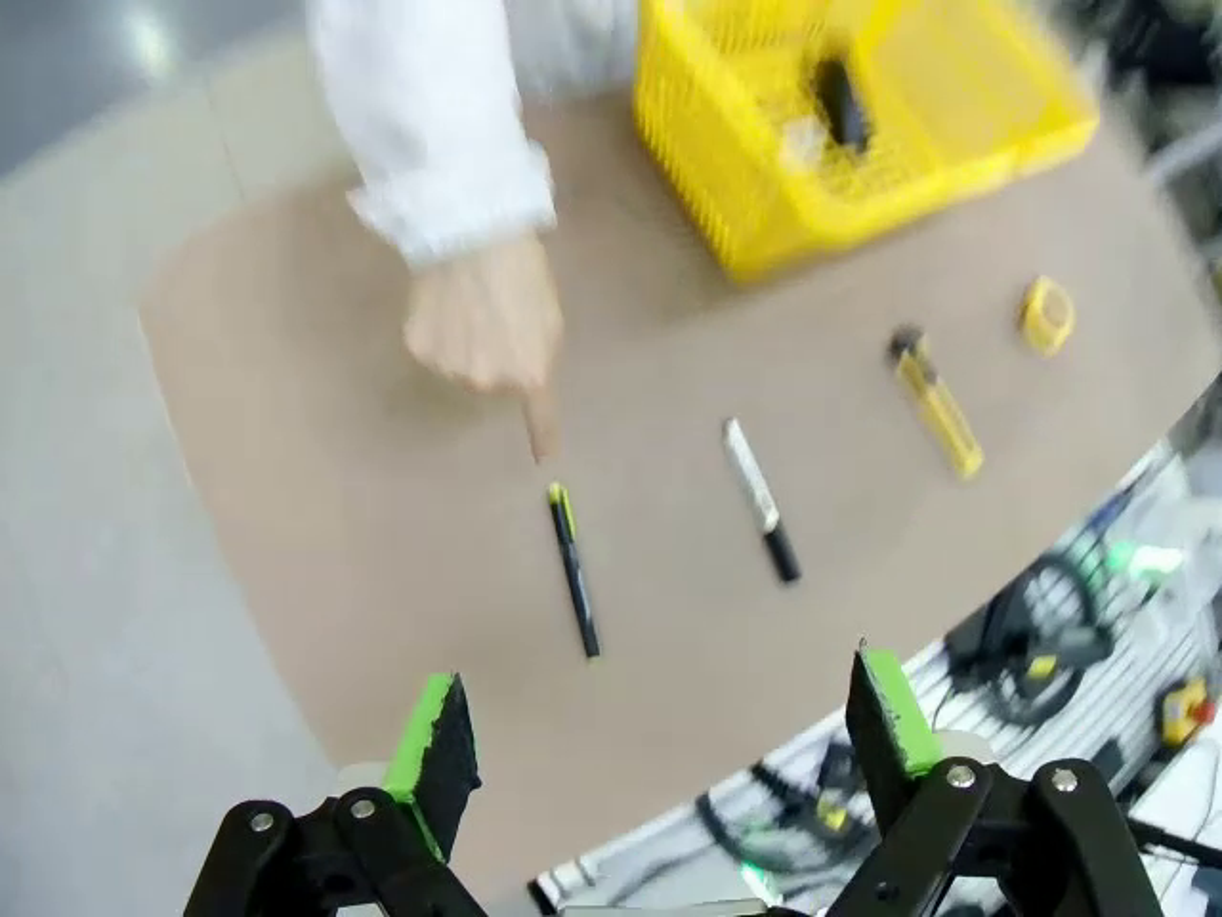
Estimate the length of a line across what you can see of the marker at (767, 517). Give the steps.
Actual size: about 13.6 cm
Edges: (729, 421), (793, 581)
Size in pixels = sqrt((793 - 729)^2 + (581 - 421)^2) = 172 px
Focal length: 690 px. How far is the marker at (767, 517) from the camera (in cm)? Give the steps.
Depth = focal length * actual size / size in pixels = 690 * 13.6 / 172 = 54.6 cm
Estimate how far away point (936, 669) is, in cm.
70.8
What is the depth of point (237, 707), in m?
1.210
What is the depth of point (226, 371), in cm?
47.5
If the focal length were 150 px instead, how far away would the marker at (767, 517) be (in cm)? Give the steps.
Depth = focal length * actual size / size in pixels = 150 * 13.6 / 172 = 11.9 cm
